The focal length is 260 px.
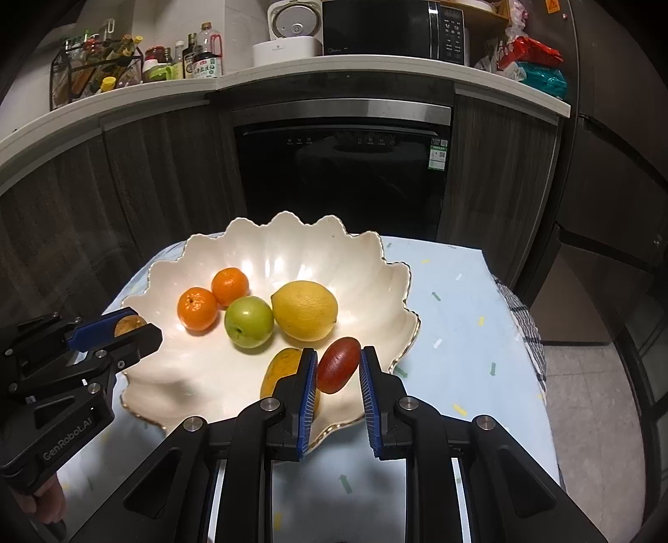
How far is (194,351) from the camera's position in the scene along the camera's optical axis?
231 millimetres

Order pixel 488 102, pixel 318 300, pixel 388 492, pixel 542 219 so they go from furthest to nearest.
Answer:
1. pixel 542 219
2. pixel 488 102
3. pixel 318 300
4. pixel 388 492

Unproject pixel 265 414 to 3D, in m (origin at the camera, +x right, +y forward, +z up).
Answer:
(-0.022, 0.069, -0.038)

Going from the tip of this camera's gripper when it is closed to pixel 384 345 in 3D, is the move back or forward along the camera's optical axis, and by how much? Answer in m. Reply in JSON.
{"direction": "forward", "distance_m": 0.072}

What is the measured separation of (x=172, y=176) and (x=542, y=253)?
1.021 m

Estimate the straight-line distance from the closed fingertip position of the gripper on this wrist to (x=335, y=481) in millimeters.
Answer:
108

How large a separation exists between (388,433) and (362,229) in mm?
721

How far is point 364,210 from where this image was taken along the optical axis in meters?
0.708

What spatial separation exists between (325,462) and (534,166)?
79.0 centimetres

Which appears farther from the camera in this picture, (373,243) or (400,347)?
(373,243)

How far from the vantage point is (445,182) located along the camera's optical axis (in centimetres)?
60.2

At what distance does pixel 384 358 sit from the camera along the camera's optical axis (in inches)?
7.21

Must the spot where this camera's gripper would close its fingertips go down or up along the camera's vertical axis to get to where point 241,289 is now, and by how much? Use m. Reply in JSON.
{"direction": "up", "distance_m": 0.034}

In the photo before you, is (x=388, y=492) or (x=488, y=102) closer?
(x=388, y=492)

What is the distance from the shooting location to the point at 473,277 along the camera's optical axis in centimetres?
30.7

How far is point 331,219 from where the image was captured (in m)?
0.299

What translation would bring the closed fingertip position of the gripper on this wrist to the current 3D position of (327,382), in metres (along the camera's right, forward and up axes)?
(-0.006, -0.015, -0.008)

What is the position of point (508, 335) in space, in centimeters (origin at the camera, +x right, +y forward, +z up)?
(18.6, 23.3, -5.3)

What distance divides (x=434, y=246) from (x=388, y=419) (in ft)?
1.124

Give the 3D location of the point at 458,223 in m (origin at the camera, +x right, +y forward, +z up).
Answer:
(0.347, 0.670, 0.184)

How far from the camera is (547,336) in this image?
0.721 metres

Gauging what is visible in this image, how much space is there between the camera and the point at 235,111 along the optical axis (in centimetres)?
55.6

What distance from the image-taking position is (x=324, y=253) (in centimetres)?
30.8

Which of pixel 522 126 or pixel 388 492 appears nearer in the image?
pixel 388 492

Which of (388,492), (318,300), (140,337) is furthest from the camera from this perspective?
(318,300)

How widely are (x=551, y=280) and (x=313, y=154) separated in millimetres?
779

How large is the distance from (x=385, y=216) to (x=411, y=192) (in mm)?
106
